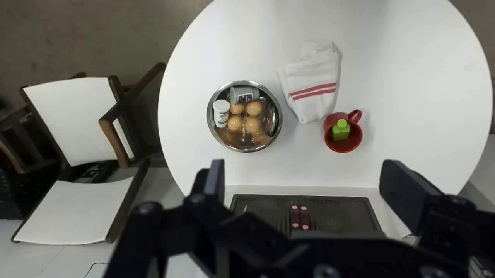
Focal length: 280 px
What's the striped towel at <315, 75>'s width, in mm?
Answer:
Looks like 154 mm.
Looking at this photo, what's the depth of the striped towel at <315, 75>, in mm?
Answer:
Around 734 mm.
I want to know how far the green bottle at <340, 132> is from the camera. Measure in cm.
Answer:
Around 72.6 cm.
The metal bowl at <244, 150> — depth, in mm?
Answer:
It's 782 mm away.
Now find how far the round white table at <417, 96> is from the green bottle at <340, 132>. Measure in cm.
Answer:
Around 21.9 cm.
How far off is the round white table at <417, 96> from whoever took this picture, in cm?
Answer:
That's 72.8 cm.
